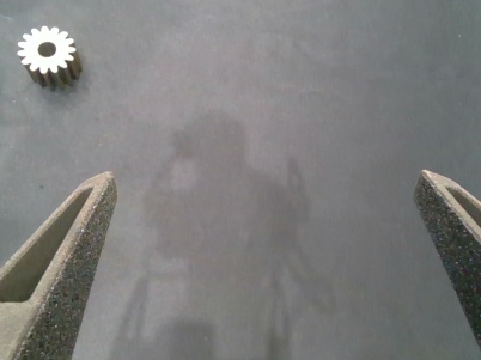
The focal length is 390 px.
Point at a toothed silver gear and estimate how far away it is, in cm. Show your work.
Location: (48, 53)
Opposite edges: (40, 30), (57, 85)
Apparent span = sqrt((57 - 40)**2 + (85 - 30)**2) = 58 px
Real span ~ 4.3 cm
Distance = focal length * real span / apparent span = 390 * 4.3 / 58 = 28.9 cm
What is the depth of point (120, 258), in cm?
29.4
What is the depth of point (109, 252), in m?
0.295
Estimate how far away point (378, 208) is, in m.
0.337
